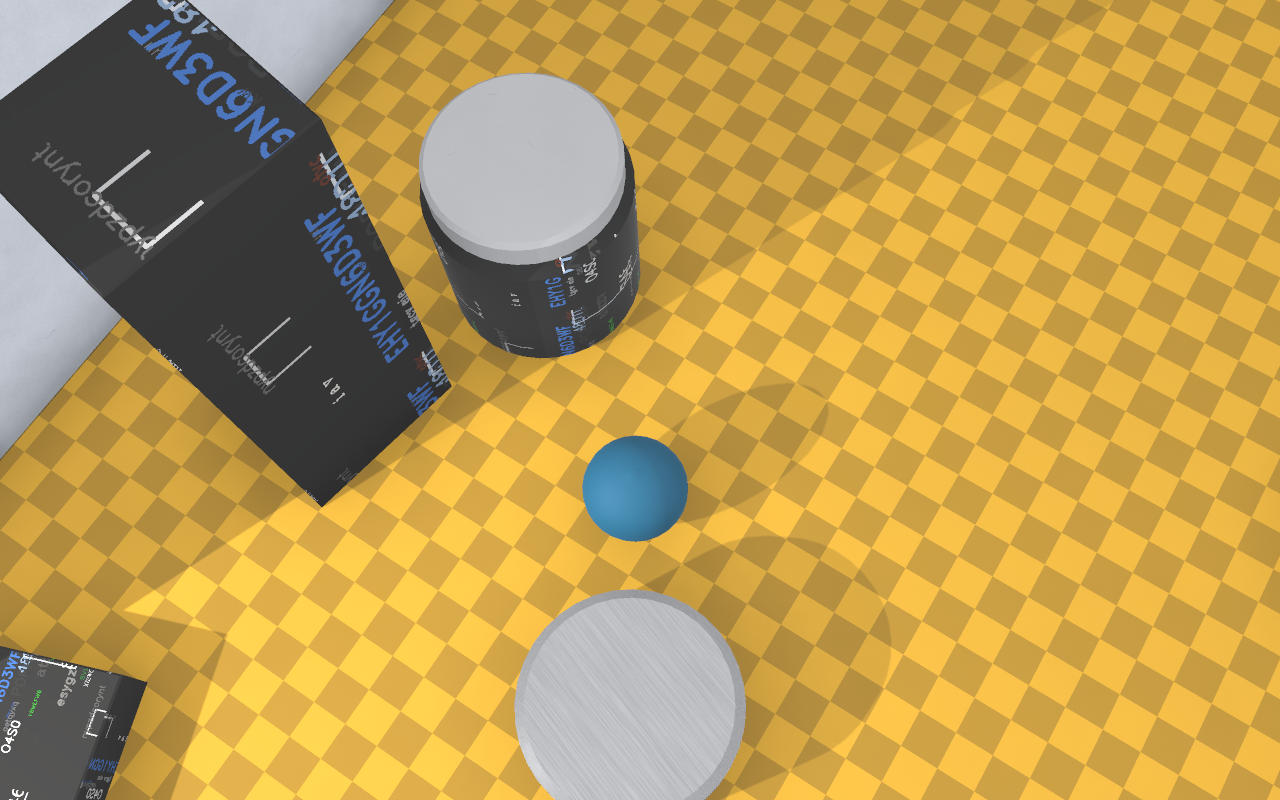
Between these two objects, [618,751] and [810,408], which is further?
[810,408]

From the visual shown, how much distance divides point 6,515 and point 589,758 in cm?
27.2

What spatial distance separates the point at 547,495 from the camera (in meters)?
0.491

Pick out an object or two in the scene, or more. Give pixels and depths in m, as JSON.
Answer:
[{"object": "box", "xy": [222, 236], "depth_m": 0.323}, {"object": "ball", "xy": [635, 488], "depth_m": 0.448}]

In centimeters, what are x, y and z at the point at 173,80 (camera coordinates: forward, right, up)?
(32.6, -13.0, 8.9)

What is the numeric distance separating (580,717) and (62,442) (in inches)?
10.25

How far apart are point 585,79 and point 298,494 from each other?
238 mm

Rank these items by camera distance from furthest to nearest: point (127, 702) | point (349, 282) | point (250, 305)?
1. point (127, 702)
2. point (349, 282)
3. point (250, 305)

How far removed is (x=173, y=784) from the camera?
45.4 cm

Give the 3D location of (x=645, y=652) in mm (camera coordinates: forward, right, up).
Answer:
(432, 2, -93)

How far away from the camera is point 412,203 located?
1.781ft

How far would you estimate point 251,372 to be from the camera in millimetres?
380

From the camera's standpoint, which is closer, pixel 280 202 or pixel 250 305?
pixel 280 202

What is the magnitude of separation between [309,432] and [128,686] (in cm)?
12.4

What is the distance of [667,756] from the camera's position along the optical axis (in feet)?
1.374

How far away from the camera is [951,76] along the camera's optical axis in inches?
22.01

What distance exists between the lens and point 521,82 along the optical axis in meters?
0.445

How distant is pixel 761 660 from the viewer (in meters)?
0.464
